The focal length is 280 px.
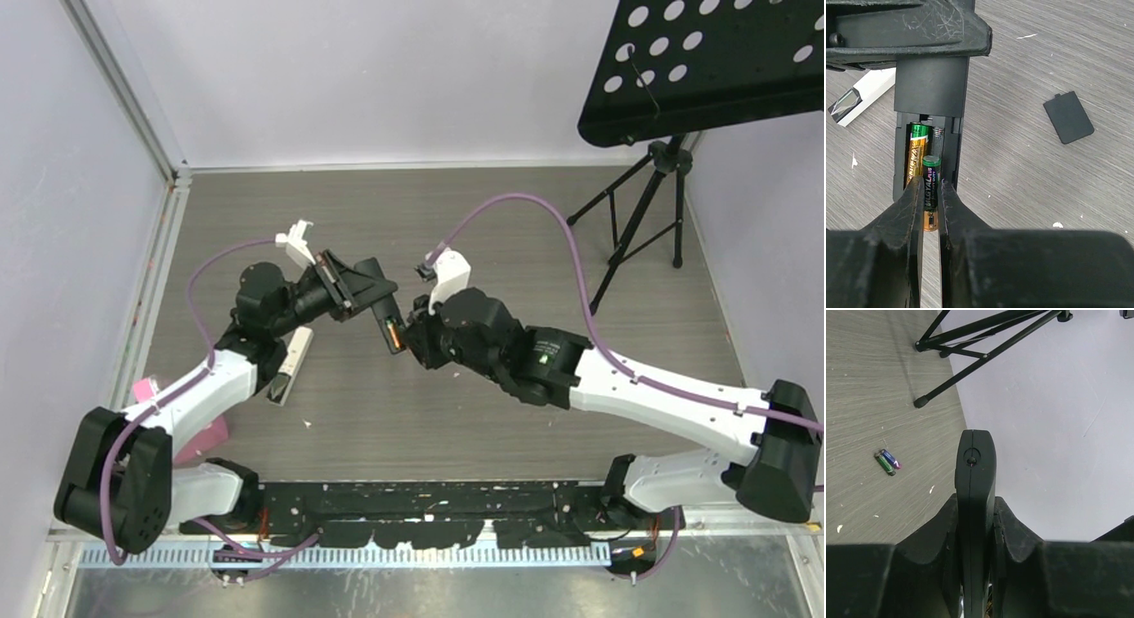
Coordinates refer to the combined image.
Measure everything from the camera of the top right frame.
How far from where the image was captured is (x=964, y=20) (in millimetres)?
129

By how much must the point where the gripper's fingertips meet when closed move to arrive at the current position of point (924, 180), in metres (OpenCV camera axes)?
(-0.004, -0.003, 0.000)

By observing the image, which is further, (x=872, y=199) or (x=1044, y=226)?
(x=872, y=199)

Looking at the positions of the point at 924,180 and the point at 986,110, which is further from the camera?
the point at 986,110

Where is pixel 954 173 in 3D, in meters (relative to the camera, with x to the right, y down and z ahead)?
(-0.015, 0.011, 0.155)

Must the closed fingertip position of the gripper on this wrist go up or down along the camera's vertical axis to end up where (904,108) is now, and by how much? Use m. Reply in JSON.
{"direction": "up", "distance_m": 0.042}

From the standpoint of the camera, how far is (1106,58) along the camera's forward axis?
1.177 feet

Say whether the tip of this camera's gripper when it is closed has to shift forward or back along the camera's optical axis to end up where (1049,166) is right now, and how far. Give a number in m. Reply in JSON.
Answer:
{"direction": "forward", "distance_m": 0.196}

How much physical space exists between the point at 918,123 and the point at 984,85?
0.240 m

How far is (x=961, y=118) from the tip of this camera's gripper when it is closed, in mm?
40

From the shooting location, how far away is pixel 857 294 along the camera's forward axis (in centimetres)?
3.0

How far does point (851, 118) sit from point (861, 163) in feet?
0.223

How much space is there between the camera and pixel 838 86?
406 millimetres

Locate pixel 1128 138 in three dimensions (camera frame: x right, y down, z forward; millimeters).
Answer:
(164, -18, 338)

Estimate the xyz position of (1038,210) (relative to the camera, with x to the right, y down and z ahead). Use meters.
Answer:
(0.066, 0.065, 0.335)

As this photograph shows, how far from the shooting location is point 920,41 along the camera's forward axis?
131 mm

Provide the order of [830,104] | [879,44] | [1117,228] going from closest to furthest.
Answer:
[879,44], [1117,228], [830,104]

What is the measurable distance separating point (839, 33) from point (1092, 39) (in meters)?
0.326

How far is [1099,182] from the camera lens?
1.093 feet

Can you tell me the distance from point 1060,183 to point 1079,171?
25mm

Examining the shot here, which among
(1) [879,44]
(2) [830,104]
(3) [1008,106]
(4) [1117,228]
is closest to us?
(1) [879,44]

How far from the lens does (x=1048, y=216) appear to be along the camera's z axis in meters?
0.332

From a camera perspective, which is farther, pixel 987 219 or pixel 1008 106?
pixel 1008 106

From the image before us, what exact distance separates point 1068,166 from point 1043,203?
51 millimetres

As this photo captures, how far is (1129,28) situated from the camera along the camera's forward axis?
14.23 inches

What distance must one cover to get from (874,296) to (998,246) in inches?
0.84

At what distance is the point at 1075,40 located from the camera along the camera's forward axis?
14.49 inches
